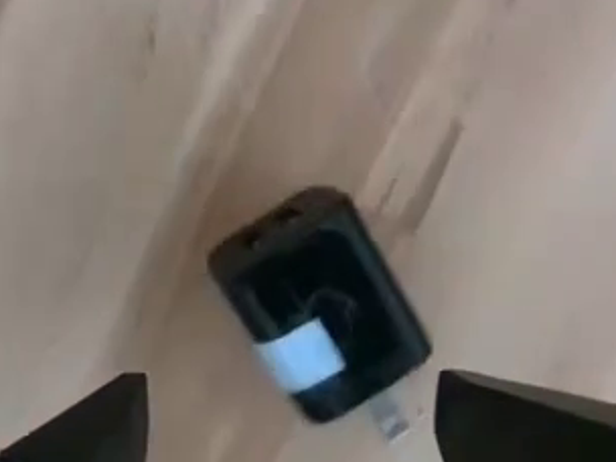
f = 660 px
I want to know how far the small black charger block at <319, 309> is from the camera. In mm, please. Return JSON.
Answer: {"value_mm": 129}
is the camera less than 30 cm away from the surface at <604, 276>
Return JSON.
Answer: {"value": true}
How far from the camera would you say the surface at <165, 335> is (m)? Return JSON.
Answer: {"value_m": 0.154}
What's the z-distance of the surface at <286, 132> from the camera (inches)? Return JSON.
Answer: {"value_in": 6.1}
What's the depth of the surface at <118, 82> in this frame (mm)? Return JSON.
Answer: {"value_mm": 144}
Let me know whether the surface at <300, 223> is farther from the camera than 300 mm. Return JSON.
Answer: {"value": false}
